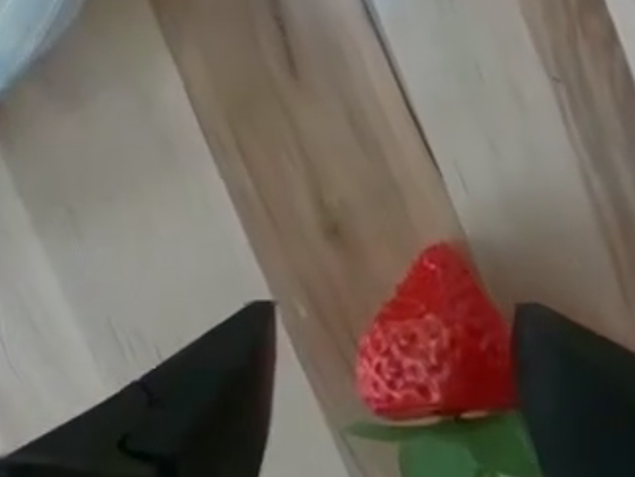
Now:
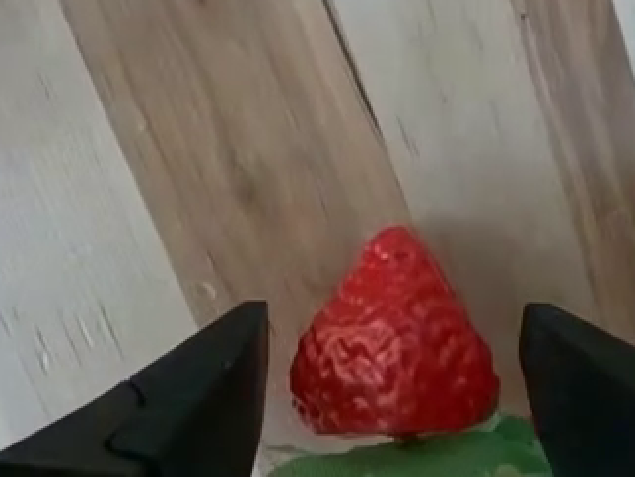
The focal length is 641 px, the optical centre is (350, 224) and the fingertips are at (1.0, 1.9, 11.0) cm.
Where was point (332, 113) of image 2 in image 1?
[400, 160]
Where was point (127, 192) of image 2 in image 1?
[234, 233]
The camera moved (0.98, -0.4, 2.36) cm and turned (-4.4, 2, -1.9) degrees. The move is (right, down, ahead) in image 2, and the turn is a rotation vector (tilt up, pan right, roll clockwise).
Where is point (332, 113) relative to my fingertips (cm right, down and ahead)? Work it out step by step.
Match in image 1: (400, 160)
Lens distortion: small
Corrected for the turn = (400, 160) rotated by (4.4, -2, 1.9) degrees = (381, 111)
Disparity in x = 381 - 332 = 49 px
Pixels from centre = 381 - 350 = 31 px
Depth = (focal length * move right - pixels from centre * move ahead) / disparity = (641 * 0.98 - 31 * 2.36) / 49 = (628.18 - 73.16) / 49 = 555.02 / 49 = 11.3 cm
Right of the camera = (x - centre x) * depth / focal length = (332 - 350) * 11.3 / 641 = -0.3 cm
Down from the camera = (y - centre y) * depth / focal length = (113 - 224) * 11.3 / 641 = -2.0 cm
From the fingertips = (right, down, depth) - fingertips = (-0.3, -2.0, 11.3) - (1.0, 1.9, 11.0) = (-1.3, -3.9, 0.3) cm
Between the fingers? no
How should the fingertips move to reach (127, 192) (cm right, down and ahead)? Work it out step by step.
Match in image 1: (234, 233)
Lens distortion: small
Corrected for the turn = (234, 233) rotated by (4.4, -2, 1.9) degrees = (211, 179)
Disparity in x = 211 - 127 = 84 px
Pixels from centre = 211 - 350 = -139 px
Depth = (focal length * move right - pixels from centre * move ahead) / disparity = (641 * 0.98 - (-139) * 2.36) / 84 = (628.18 - (-328.04)) / 84 = 956.22 / 84 = 11.4 cm
Right of the camera = (x - centre x) * depth / focal length = (127 - 350) * 11.4 / 641 = -4.0 cm
Down from the camera = (y - centre y) * depth / focal length = (192 - 224) * 11.4 / 641 = -0.6 cm
From the fingertips = (right, down, depth) - fingertips = (-4.0, -0.6, 11.4) - (1.0, 1.9, 11.0) = (-5.0, -2.5, 0.4) cm
Between the fingers? no
